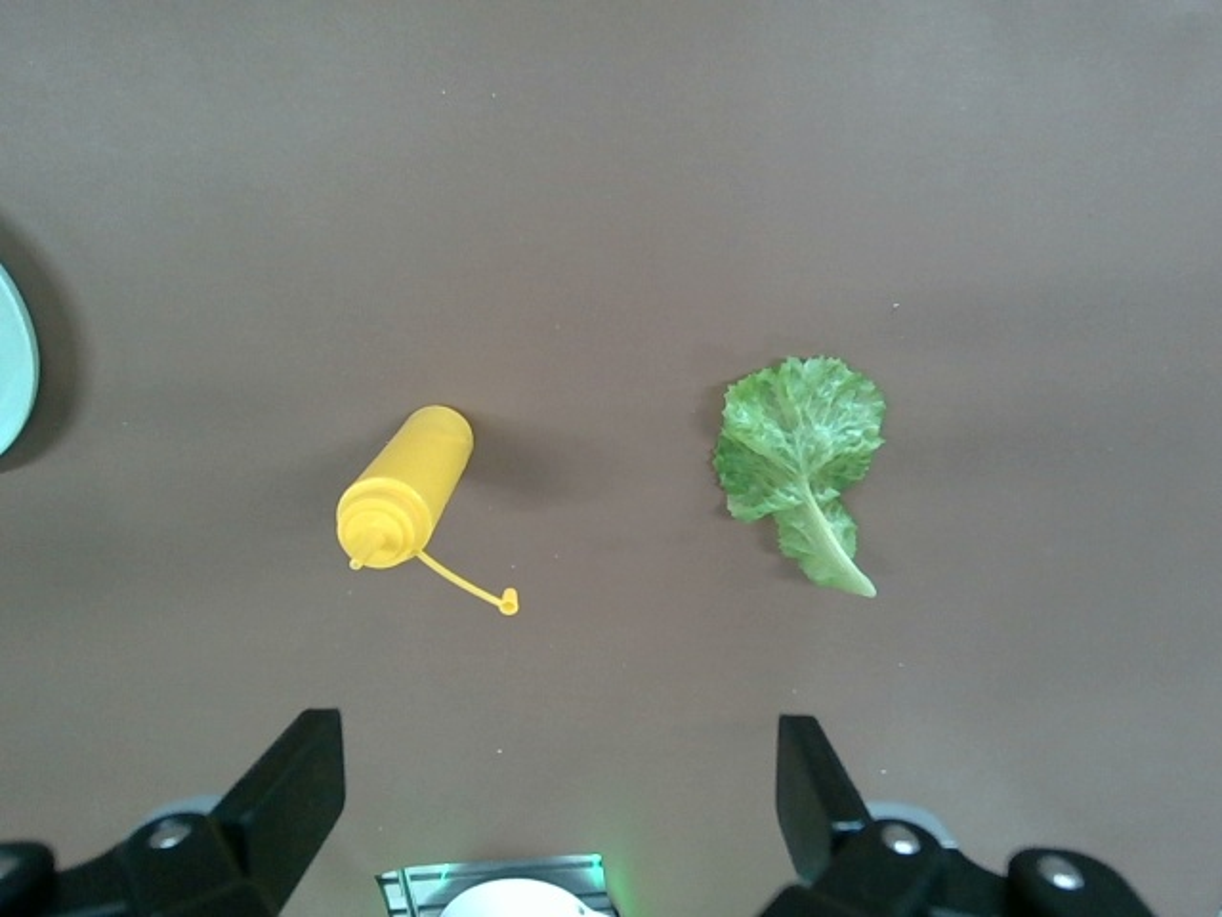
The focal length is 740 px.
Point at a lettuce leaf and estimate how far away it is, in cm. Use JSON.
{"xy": [799, 440], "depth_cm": 48.6}
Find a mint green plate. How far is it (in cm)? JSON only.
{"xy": [20, 352], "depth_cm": 45.5}
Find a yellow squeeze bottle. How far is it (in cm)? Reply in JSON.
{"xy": [388, 514], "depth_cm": 35.6}
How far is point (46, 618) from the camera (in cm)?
54.3
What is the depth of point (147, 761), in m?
0.592
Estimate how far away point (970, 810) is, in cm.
63.3
